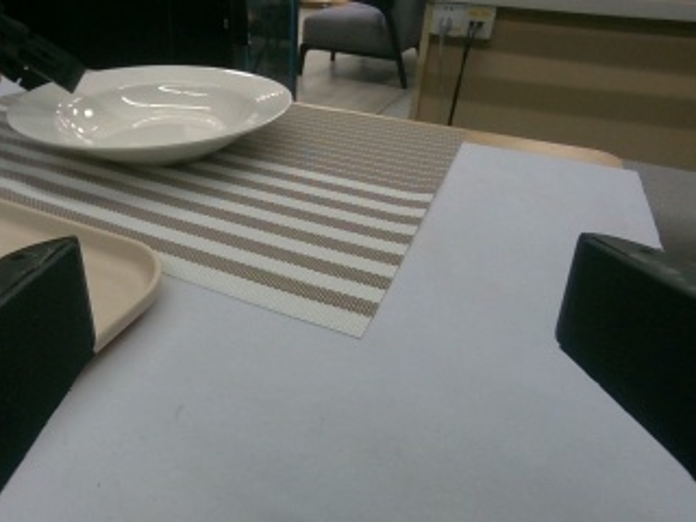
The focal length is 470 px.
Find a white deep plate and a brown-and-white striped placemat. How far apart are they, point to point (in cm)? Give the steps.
White deep plate: pixel (155, 114), depth ≈ 42.5 cm
Brown-and-white striped placemat: pixel (277, 222), depth ≈ 28.6 cm
Difference across the image ≈ 15.8 cm
Depth difference = 42.5 - 28.6 = 13.9 cm
Distance = √(difference across the image² + depth difference²) = √(15.8² + 13.9²) = 21.0 cm
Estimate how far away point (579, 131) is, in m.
1.397
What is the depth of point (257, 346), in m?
0.200
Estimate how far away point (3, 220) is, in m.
0.272
